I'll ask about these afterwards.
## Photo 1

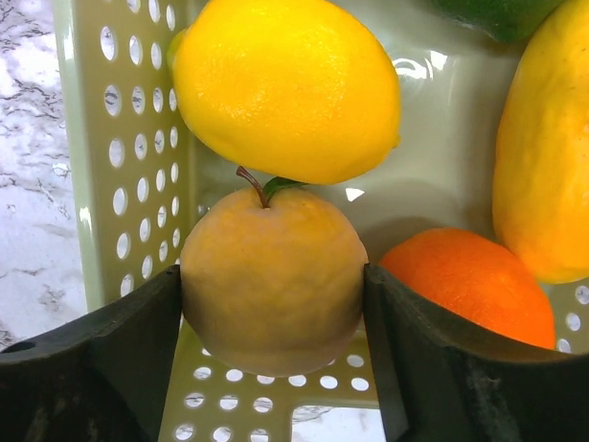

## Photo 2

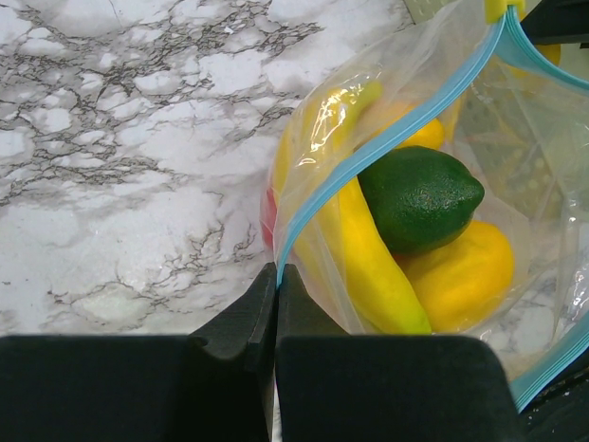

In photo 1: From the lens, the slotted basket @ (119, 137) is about 0.11 m away.
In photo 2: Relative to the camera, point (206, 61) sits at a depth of 0.34 m.
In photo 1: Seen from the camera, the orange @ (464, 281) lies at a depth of 0.13 m.
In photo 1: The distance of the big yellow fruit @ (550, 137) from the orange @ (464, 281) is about 0.06 m.
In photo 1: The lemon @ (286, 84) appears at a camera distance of 0.11 m.
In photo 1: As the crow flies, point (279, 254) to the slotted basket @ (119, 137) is 0.06 m.
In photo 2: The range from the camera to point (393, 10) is 0.38 m.
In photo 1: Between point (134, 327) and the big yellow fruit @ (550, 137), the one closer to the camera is point (134, 327).
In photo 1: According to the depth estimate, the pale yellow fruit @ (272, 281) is 0.12 m from the camera.
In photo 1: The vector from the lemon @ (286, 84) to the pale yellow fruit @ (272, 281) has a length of 0.06 m.
